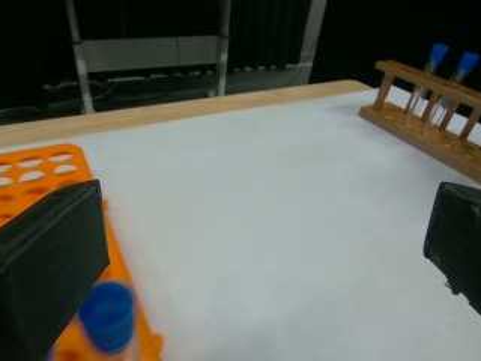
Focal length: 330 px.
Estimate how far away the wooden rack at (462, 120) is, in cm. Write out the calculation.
Real span ≈ 9.2 cm
Opposite edges: (447, 164), (474, 90)
Span in pixels = √((474 − 447)² + (164 − 90)²) = 79 px
Depth = focal length × real span / span in pixels = 330 × 9.2 / 79 = 38.4 cm
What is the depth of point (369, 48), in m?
1.27
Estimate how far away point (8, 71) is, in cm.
147.4
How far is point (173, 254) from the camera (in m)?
0.26
